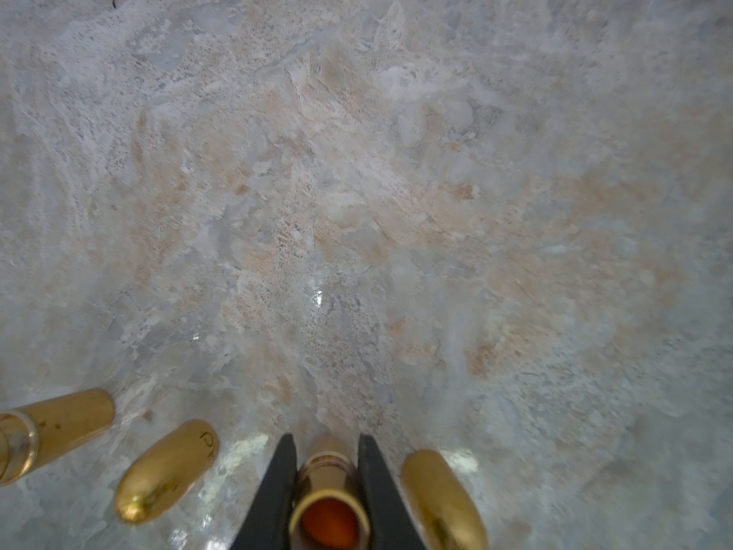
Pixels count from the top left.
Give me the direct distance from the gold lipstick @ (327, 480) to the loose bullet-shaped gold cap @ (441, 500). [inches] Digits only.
1.7
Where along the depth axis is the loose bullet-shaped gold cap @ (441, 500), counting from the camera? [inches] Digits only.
3.8
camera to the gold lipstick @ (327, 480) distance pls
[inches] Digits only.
2.8
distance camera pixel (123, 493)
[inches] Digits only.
3.2
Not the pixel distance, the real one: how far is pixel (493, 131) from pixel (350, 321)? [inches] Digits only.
3.9
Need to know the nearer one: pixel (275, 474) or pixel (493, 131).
pixel (275, 474)
